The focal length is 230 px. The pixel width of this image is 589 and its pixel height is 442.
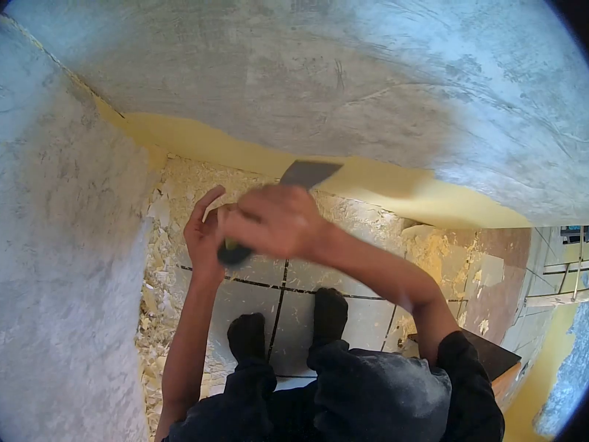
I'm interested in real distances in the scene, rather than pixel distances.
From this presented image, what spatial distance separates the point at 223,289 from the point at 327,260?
376 mm

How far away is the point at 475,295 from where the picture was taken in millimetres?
685

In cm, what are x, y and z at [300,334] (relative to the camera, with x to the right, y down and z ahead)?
(2.0, 30.7, 56.4)

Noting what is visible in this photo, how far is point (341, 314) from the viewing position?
564mm

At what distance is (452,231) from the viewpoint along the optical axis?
664 mm

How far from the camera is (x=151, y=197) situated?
46.5 cm

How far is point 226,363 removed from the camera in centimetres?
53.3

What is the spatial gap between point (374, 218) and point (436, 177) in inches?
13.05

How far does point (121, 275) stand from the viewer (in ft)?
1.20

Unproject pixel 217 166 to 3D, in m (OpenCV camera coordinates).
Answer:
(-0.187, -0.134, 0.524)

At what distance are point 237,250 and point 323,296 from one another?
430 millimetres

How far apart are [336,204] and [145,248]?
50.8 centimetres

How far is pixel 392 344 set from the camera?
2.021 ft

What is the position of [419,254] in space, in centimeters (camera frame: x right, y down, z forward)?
(39.7, 10.1, 63.2)

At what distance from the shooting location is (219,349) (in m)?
0.53

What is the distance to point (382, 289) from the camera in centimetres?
30.4
